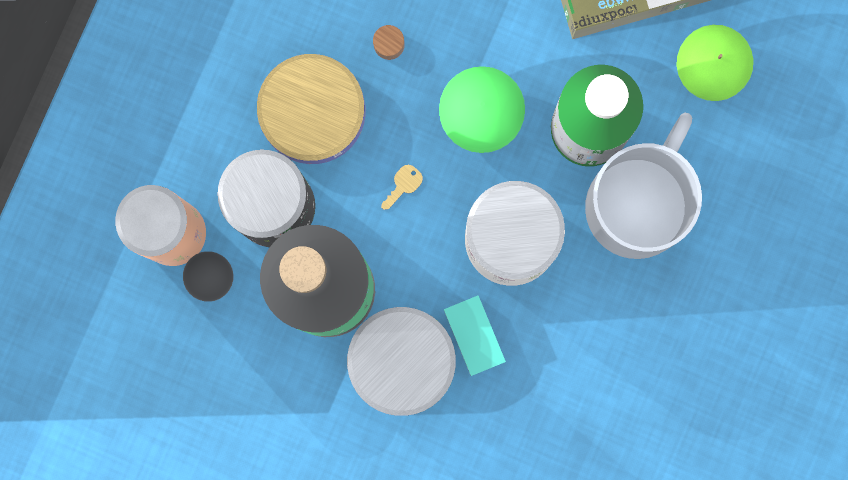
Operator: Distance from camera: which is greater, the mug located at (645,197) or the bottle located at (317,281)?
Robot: The mug.
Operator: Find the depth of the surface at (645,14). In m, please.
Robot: 1.68 metres.
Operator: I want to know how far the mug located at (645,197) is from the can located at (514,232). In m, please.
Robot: 0.16 metres.
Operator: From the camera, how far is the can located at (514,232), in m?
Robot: 1.59 metres.
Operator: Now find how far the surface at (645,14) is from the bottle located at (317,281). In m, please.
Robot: 0.43 metres.
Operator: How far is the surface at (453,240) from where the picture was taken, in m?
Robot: 1.70 metres.
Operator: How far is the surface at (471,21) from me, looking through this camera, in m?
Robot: 1.71 metres.
